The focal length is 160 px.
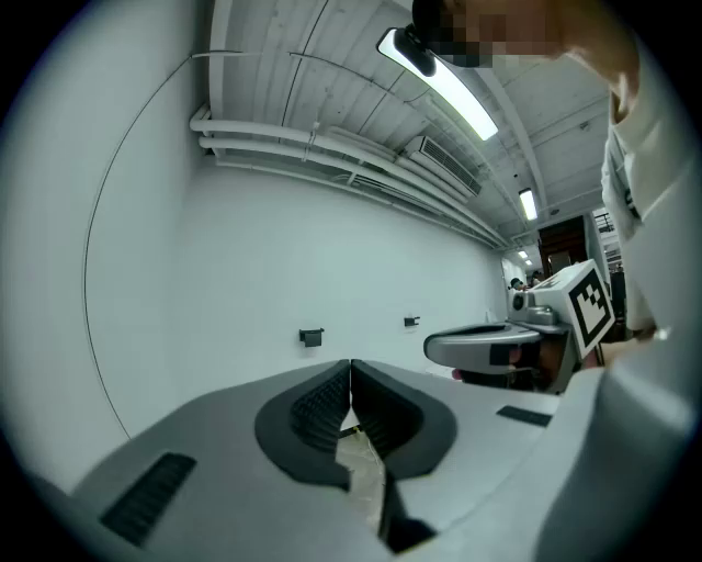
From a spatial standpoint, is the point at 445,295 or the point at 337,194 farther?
the point at 445,295

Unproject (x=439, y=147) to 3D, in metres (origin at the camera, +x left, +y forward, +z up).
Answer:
(-0.888, 1.277, 1.323)

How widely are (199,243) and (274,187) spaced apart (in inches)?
32.86

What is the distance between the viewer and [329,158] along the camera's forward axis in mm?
1276

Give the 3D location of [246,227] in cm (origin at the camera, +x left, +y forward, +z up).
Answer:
(86.4, 120.9, 43.1)

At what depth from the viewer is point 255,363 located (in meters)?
1.067

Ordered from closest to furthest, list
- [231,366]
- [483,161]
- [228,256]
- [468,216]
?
[231,366] → [228,256] → [483,161] → [468,216]

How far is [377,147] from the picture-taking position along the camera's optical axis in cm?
140.9

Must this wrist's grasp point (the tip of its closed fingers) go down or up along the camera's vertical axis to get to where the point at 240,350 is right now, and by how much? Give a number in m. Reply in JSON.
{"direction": "down", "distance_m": 0.475}

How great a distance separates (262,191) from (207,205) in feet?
1.646

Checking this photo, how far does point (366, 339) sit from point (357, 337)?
11.0 cm

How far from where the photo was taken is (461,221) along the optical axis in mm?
2247

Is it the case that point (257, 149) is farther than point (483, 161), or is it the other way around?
point (483, 161)

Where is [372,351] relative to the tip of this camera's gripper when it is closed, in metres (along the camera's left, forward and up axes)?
(-0.202, 1.397, -0.641)

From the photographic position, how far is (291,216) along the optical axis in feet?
4.576

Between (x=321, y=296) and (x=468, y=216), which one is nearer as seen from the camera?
(x=321, y=296)

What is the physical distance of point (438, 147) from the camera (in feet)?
4.183

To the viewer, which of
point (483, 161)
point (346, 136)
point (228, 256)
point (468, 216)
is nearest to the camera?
point (228, 256)

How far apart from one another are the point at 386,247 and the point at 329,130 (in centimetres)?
131.0

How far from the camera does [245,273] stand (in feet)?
3.793

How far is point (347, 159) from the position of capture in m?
1.529

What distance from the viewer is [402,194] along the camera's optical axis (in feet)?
6.209

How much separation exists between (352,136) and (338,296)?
1534 mm

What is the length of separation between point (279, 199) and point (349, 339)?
1438 millimetres

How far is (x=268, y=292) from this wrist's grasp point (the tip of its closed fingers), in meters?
1.279

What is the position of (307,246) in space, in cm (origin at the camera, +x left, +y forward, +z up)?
(37.7, 141.8, 29.4)

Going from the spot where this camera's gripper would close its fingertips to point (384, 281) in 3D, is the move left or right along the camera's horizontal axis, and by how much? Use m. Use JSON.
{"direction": "right", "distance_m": 0.348}
